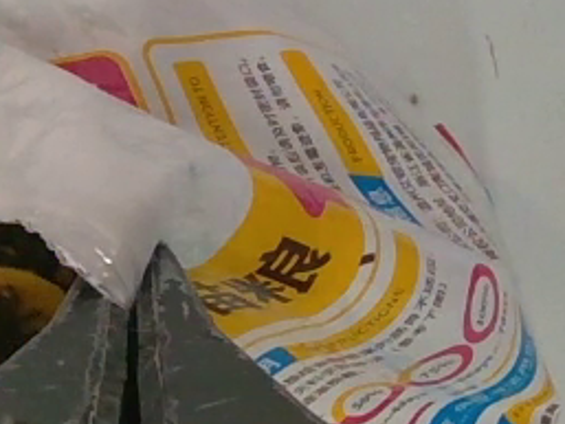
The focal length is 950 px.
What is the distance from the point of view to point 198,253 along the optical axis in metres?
0.154

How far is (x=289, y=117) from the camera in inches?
8.18

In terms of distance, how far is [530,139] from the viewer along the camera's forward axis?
46.8 centimetres

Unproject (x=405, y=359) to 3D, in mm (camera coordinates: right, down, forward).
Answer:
(25, 31, 208)

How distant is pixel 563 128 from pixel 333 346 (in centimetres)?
31.2

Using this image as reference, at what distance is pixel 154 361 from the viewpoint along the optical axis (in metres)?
0.098

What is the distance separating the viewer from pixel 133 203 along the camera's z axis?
0.140m

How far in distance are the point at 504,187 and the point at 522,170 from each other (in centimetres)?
1.2

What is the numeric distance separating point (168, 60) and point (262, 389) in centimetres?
12.3

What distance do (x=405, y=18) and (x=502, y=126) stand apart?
0.250 ft

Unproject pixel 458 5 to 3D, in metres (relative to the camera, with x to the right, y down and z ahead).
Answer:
(0.088, -0.107, 0.500)

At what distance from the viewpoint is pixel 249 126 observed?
20.0cm

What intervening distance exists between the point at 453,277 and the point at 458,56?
29.6 cm

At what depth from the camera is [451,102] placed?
18.79 inches

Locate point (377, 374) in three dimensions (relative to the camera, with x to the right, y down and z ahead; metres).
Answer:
(0.019, 0.033, 0.203)

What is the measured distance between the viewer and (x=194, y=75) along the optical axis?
20.3cm

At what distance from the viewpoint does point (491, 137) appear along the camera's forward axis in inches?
18.47
